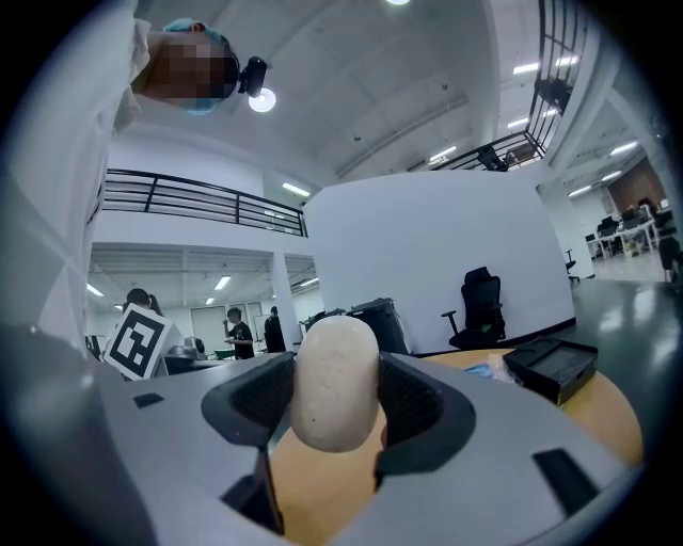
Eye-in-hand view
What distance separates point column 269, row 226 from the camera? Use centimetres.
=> 311.2 centimetres
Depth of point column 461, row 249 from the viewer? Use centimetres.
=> 175.3 centimetres
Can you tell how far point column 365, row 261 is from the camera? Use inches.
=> 102.1 inches
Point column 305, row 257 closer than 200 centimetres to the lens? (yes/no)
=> No
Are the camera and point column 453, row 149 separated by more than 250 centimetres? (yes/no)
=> Yes
